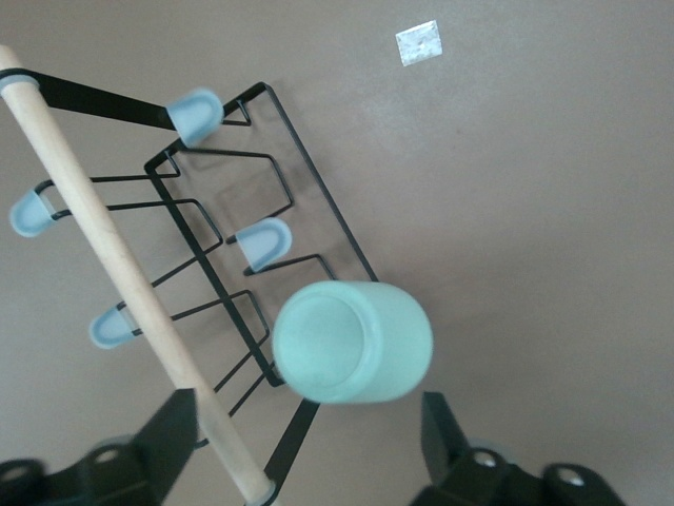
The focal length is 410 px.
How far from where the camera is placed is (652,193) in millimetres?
286

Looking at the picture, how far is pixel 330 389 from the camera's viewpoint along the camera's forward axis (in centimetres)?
20.9

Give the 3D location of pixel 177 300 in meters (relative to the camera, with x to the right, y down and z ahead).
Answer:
(-0.151, 0.043, 0.379)

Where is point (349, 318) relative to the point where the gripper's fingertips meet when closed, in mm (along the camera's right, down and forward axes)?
(16, -26, 49)

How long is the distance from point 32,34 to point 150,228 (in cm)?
19.8

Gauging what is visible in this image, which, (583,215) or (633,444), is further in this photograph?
(633,444)

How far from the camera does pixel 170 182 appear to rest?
14.11 inches

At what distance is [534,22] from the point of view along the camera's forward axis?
0.281 metres

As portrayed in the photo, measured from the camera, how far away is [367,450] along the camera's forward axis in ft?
1.211

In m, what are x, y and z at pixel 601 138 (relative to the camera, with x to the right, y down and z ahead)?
(0.186, -0.082, 0.286)

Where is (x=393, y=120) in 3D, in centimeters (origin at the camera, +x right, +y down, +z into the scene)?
(4.1, -10.3, 31.2)

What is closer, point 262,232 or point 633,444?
point 262,232

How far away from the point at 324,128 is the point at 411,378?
199 mm

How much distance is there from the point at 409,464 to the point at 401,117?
0.298 meters

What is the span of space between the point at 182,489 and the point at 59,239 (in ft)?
0.925

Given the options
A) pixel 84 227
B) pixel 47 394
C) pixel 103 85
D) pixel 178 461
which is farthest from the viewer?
pixel 47 394

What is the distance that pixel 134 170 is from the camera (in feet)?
1.192

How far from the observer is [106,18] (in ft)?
1.123

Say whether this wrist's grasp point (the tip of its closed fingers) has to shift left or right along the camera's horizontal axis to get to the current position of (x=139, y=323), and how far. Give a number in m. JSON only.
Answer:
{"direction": "left", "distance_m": 0.078}

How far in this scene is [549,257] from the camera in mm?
308

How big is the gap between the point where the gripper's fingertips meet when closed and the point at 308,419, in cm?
10.4

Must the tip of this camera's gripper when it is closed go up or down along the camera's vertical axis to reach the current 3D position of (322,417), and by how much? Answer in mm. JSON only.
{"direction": "down", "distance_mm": 90}

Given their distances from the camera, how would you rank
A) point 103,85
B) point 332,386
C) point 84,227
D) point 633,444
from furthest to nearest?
point 103,85, point 633,444, point 332,386, point 84,227

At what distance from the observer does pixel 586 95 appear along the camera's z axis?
0.283 m

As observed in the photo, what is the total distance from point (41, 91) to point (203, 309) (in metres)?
0.219

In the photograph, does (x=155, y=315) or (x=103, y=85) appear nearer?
(x=155, y=315)

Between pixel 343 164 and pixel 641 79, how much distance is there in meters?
0.214
